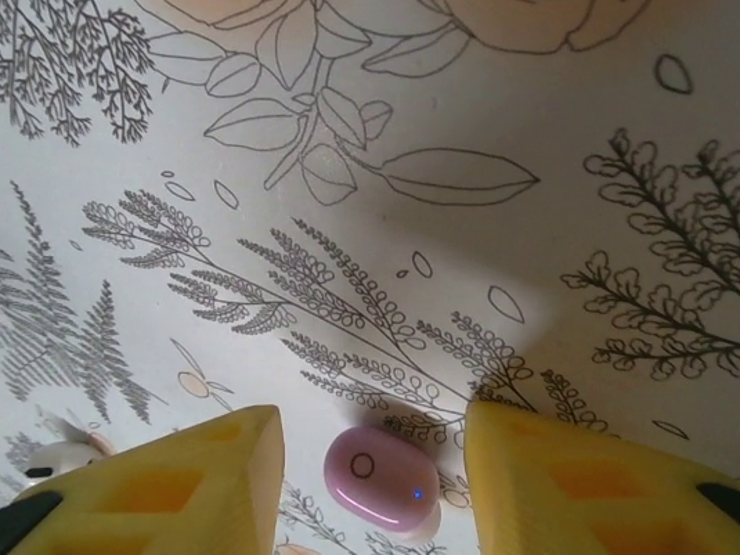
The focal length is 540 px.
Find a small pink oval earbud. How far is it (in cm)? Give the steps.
Pixel: (381, 478)
Endpoints: (365, 520), (408, 444)
Apparent size = √((408 − 365)² + (520 − 444)²) = 87 px
Actual size ≈ 1.4 cm
Distance = focal length × actual size ÷ apparent size = 540 × 1.4 ÷ 87 = 8.7 cm
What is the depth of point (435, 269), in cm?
7.9
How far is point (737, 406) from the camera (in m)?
0.070
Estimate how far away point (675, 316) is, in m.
0.068
